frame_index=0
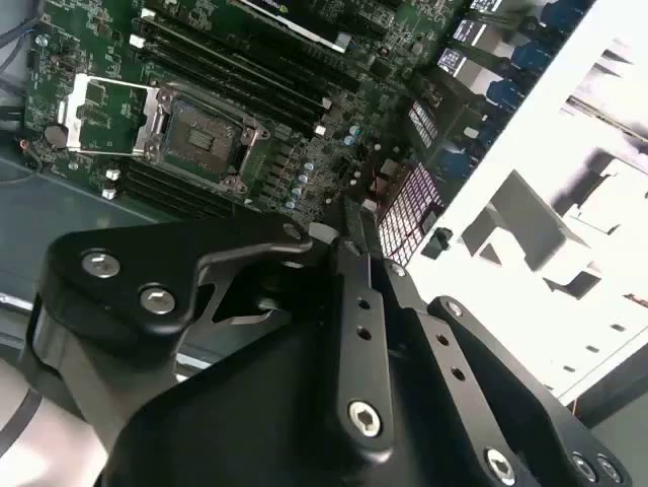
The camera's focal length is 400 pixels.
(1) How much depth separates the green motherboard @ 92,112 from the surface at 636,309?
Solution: 0.112 m
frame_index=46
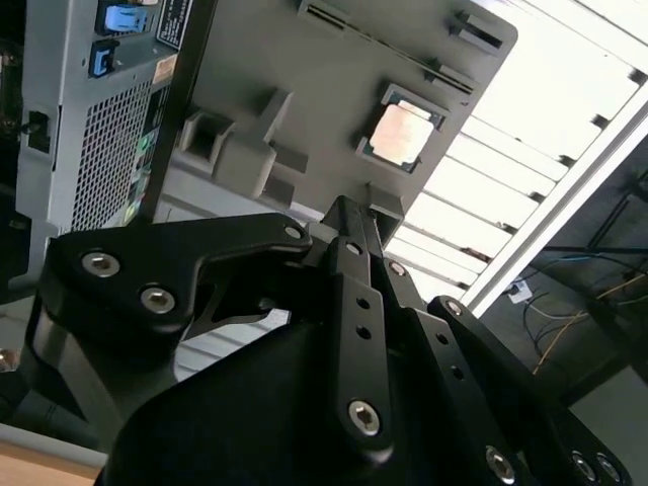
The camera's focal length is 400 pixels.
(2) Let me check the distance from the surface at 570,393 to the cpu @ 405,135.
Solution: 1.883 m
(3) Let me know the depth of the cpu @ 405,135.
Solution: 0.329 m
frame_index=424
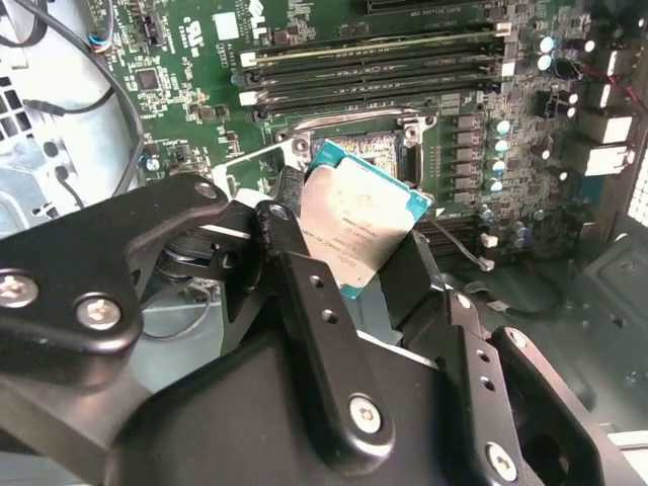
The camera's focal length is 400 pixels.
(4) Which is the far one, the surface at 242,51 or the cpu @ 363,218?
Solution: The surface at 242,51
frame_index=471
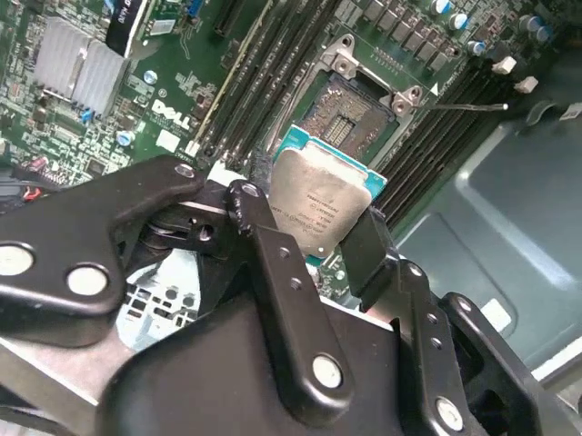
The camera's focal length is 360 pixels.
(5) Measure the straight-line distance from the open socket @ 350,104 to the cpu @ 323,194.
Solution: 0.117 m
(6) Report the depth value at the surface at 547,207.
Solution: 0.190 m
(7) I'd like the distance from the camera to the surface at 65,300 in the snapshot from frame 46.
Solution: 0.066 m
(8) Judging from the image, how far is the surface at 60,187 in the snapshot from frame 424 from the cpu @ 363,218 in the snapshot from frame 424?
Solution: 0.157 m
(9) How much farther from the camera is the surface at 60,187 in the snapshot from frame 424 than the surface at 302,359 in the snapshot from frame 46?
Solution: 0.121 m
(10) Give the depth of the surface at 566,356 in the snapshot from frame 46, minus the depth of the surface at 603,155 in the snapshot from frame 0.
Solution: 1.254 m
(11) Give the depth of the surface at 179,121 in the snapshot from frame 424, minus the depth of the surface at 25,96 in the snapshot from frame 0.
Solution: -0.091 m
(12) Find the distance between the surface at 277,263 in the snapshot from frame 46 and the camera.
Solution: 0.106 m
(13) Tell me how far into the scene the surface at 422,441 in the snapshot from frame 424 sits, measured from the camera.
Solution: 0.072 m
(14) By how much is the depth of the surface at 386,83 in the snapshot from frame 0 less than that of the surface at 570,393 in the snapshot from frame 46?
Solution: 1.411 m
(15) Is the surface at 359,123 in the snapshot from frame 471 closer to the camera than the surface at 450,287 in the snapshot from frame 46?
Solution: Yes
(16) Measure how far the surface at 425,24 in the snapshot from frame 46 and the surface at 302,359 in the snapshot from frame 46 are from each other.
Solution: 0.300 m
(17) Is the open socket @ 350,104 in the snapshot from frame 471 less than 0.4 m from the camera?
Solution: Yes
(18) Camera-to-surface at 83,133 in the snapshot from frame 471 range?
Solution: 0.245 m
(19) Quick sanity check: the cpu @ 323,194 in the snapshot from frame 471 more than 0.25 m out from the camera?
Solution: No
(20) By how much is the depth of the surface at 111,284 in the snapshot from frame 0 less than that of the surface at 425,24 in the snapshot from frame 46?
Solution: 0.230 m
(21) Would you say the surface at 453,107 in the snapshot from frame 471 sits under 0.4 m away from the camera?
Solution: Yes
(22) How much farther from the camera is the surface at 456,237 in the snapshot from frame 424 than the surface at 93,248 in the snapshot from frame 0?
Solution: 0.224 m
